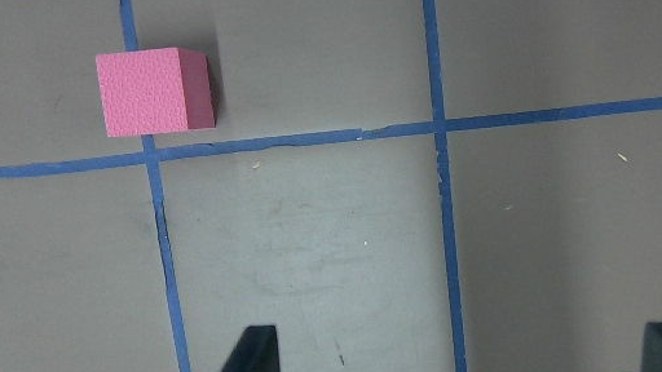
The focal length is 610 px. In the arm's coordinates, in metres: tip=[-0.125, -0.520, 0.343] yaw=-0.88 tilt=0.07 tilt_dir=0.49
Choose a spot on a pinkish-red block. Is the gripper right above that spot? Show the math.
Pinkish-red block: at (154, 93)
Where the gripper would land: (434, 179)
Offset right in the picture ≈ -0.201 m
Offset up in the picture ≈ 0.073 m
Picture right, in the arm's axes = (cos(yaw), sin(yaw)) = (cos(-0.88), sin(-0.88)) = (0.637, -0.771)
Picture up, in the arm's axes = (-sin(yaw), cos(yaw)) = (0.771, 0.637)
Move = offset right × picture right + offset up × picture up = -0.201 × (0.637, -0.771) + 0.073 × (0.771, 0.637) = (-0.072, 0.201) m
Goal = tip + move = (-0.125, -0.520) + (-0.072, 0.201) = (-0.197, -0.319) m
Length of the move = √((-0.072)² + 0.201²) = 0.214 m
Lined up (within 0.02 m)? 0.214 ≥ 0.02, so no
